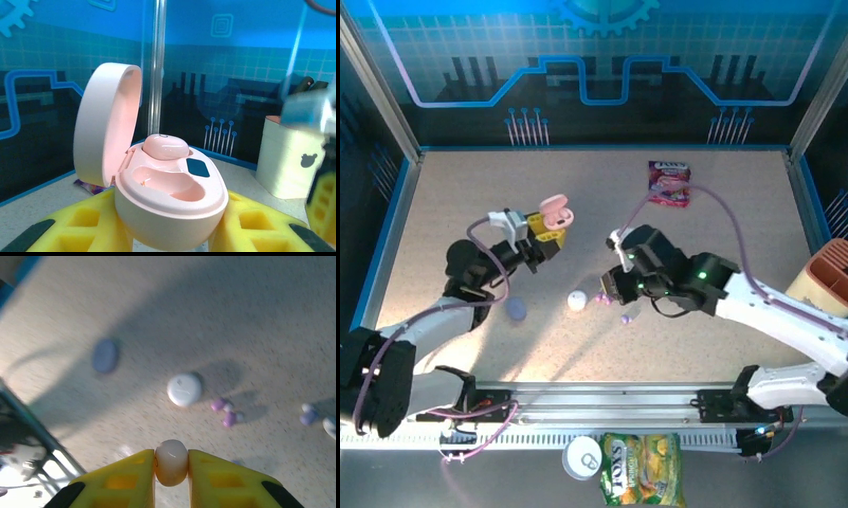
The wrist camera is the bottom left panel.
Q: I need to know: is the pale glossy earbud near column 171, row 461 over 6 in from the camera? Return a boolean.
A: False
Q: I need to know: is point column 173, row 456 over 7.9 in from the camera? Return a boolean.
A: False
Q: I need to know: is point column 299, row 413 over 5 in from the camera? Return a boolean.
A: True
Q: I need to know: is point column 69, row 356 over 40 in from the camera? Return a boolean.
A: False
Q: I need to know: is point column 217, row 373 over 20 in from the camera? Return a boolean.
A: False
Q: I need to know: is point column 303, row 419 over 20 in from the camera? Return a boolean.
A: False
